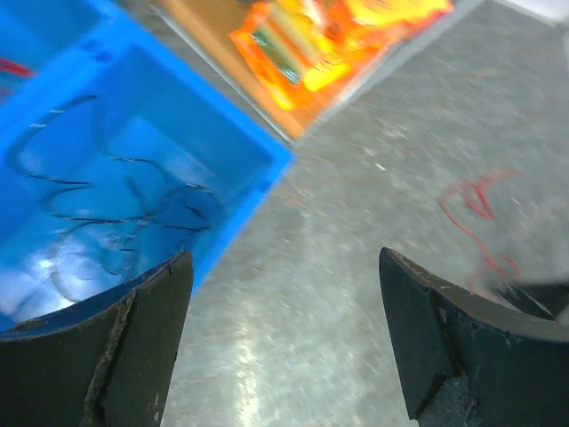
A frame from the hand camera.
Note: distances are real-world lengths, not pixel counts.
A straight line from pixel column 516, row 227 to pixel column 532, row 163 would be 13 cm long.
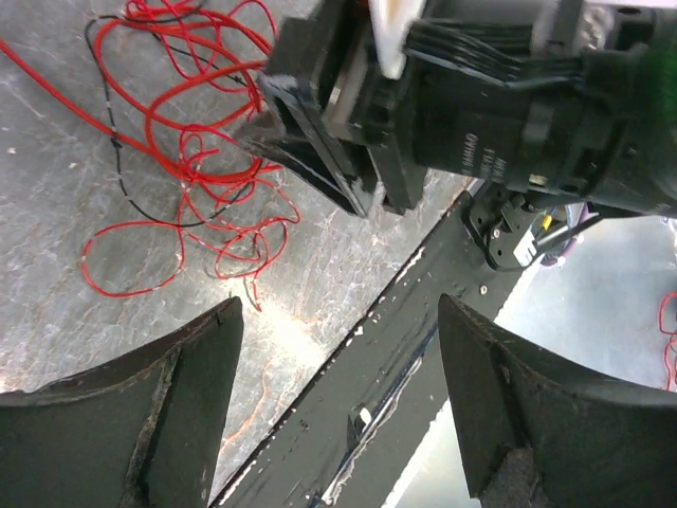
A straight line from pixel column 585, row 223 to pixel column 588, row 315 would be 16 cm long.
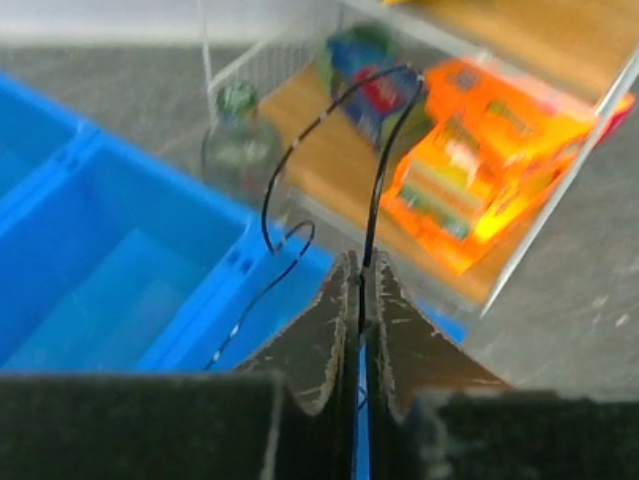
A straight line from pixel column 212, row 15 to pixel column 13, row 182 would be 27 cm long.
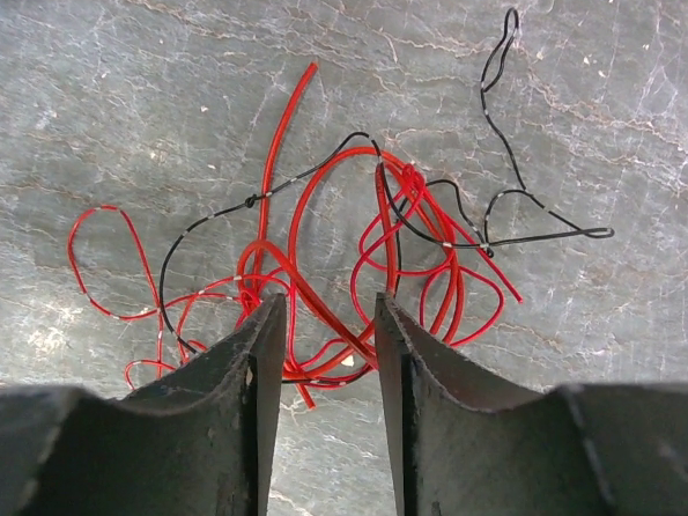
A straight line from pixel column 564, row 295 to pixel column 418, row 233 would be 9 cm long.
